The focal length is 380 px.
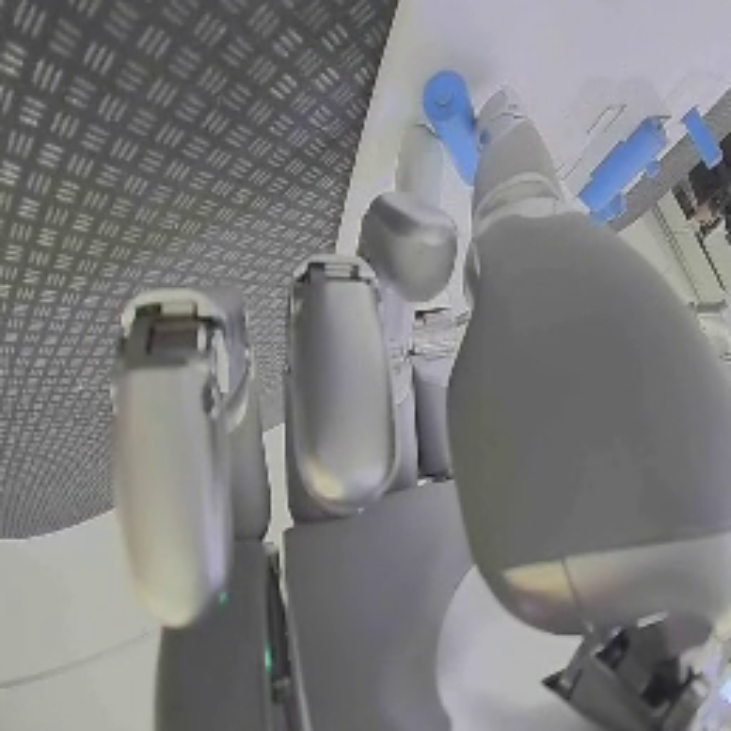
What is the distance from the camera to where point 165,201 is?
107 mm

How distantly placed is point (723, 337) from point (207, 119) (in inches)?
17.73

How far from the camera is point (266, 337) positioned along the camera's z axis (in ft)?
0.751

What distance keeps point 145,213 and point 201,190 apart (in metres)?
0.019

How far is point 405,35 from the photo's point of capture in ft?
0.282

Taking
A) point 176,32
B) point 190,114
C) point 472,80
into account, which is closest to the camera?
point 176,32

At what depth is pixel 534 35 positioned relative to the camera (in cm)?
9.7

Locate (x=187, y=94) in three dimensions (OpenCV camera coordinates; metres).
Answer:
(-0.047, -0.049, 0.080)

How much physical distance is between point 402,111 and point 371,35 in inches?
1.15

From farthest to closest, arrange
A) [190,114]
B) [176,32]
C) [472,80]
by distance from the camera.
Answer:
1. [472,80]
2. [190,114]
3. [176,32]

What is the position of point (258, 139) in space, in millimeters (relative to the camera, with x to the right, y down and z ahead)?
(-34, -50, 103)

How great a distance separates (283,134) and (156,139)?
37mm

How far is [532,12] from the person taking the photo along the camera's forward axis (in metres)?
0.088

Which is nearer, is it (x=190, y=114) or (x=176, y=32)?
(x=176, y=32)

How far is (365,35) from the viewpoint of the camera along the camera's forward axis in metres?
0.084

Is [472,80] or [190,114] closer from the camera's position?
[190,114]

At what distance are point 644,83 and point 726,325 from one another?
27.3 centimetres

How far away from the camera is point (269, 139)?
105 mm

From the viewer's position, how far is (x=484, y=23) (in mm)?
89

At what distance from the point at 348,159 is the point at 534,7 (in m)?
0.077

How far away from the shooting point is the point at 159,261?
129 millimetres

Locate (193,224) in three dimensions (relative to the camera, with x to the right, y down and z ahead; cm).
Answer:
(-6.0, -3.4, 12.2)
